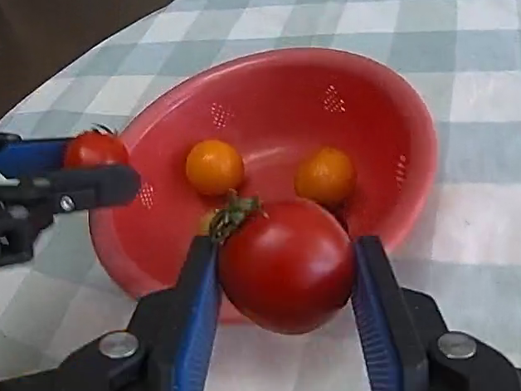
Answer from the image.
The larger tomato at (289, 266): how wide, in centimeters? Maybe 3.0 centimeters.
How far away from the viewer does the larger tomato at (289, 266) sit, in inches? That's 4.1 inches.
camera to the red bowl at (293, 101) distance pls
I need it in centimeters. The depth is 33.8 centimeters.
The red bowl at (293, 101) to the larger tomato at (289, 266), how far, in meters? ~0.239 meters
